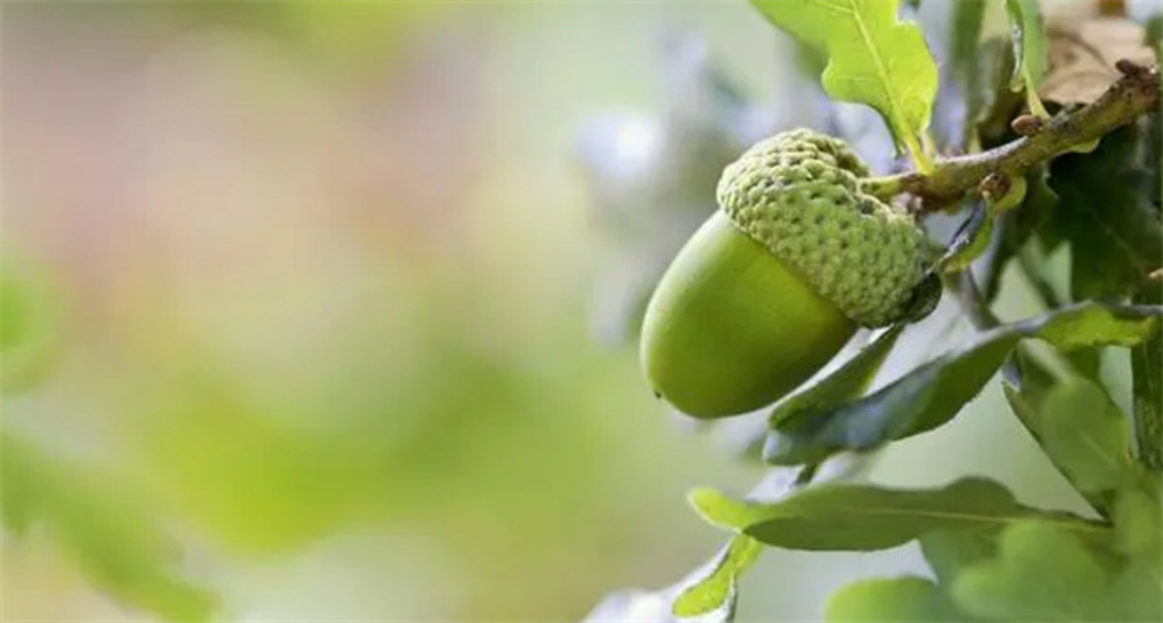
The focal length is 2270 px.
Can you estimate how long the textured acorn cap at <826, 223> is?
[A] 0.020 metres [B] 0.044 metres [C] 0.096 metres [D] 0.209 metres
A
Work out how long the acorn at <778, 279> is.
0.028 metres
the acorn at <778, 279>, width
[A] 0.027 metres [B] 0.017 metres
B
Distance from the acorn at <778, 279> to the textured acorn cap at <826, 223>?
0.007 metres
